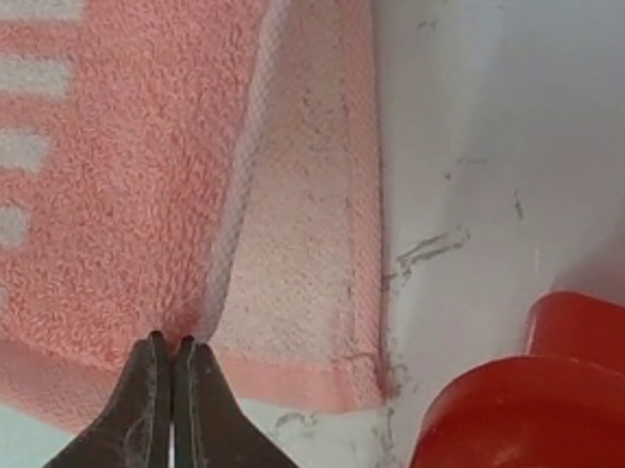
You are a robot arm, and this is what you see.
Operator: What's the camera depth reading for the spot at pixel [1, 371]? Report lengths in centimetres. No need to be exact.
Robot: 22
Operator: does the camera sit more than 10 cm from the spot at pixel [31, 107]
Robot: Yes.
Operator: The spot at pixel [554, 92] is less than 40 cm from camera, true?
Robot: Yes.
Operator: Guess how far the spot at pixel [312, 249] is from the lens. Report lengths in centimetres. No need to be exact.
Robot: 22
Operator: Depth reading at the spot at pixel [175, 142]? Report lengths in centimetres. No need to be exact.
Robot: 20
Operator: Tell me how far into the scene the spot at pixel [345, 7] sits, measured from the camera. Report lengths in centimetres. No need to be exact.
Robot: 19
